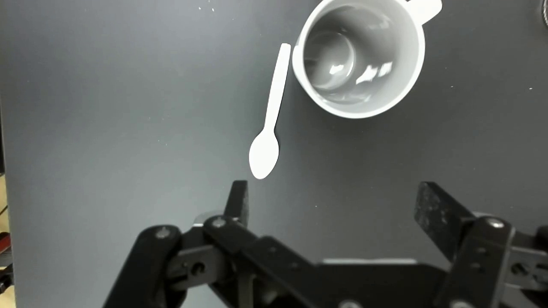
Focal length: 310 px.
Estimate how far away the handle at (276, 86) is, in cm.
32.0
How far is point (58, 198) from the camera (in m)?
0.361
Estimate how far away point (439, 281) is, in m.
0.088
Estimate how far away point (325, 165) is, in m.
0.365
